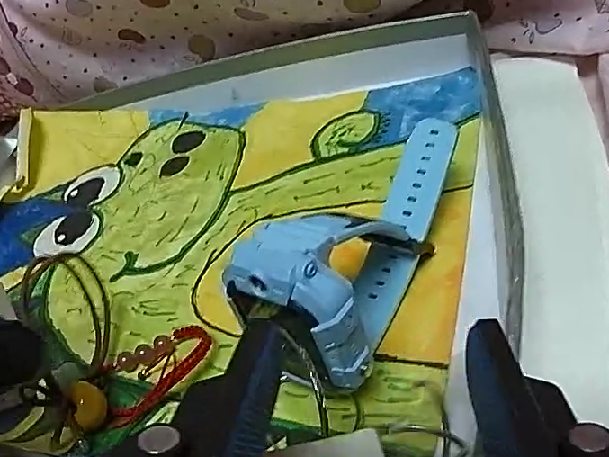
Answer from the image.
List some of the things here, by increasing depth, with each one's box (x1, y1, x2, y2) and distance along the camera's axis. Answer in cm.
- light blue watch: [223, 120, 458, 390]; 14.2 cm
- green dinosaur drawing: [1, 111, 478, 444]; 26.7 cm

